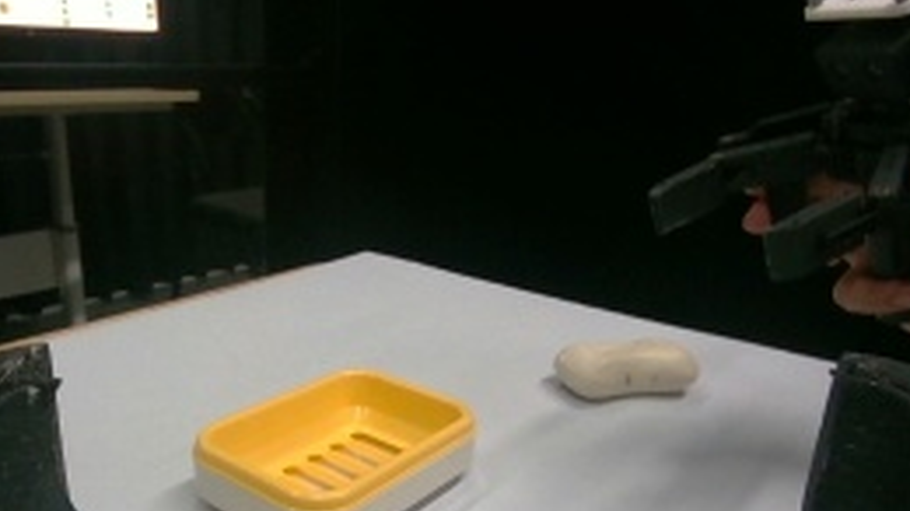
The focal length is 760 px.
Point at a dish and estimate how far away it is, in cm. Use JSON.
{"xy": [334, 456], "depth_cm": 40.2}
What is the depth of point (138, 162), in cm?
221.9
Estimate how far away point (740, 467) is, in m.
0.429
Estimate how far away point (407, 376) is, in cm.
53.3
